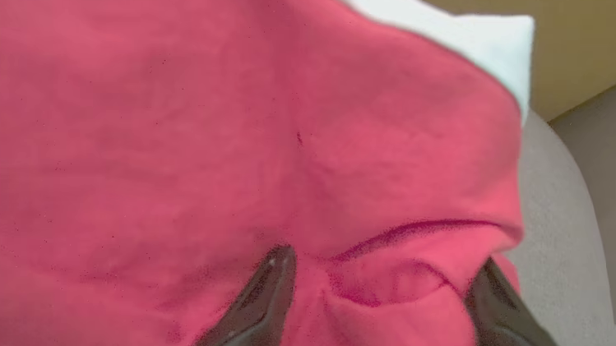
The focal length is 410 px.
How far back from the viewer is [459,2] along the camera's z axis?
353 millimetres

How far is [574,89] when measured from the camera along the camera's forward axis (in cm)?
40.3

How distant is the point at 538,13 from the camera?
341 millimetres

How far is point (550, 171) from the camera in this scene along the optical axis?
0.311m

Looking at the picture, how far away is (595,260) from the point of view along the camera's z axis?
29.0 centimetres

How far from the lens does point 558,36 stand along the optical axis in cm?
35.2

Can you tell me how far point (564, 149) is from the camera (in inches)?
13.99
